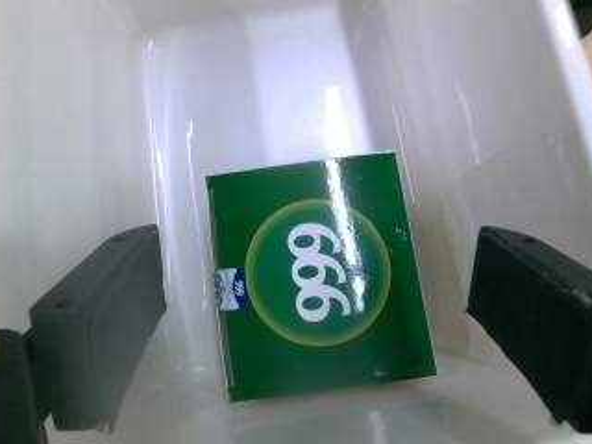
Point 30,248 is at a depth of 12.8 cm.
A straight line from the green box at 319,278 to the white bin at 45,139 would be 11.4 cm long.
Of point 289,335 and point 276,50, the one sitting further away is point 276,50.
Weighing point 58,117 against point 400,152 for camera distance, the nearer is point 58,117.
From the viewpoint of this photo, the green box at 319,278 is 14.9 cm away.
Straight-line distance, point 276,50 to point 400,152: 9.7 cm.
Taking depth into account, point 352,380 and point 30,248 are 11.9 cm apart.
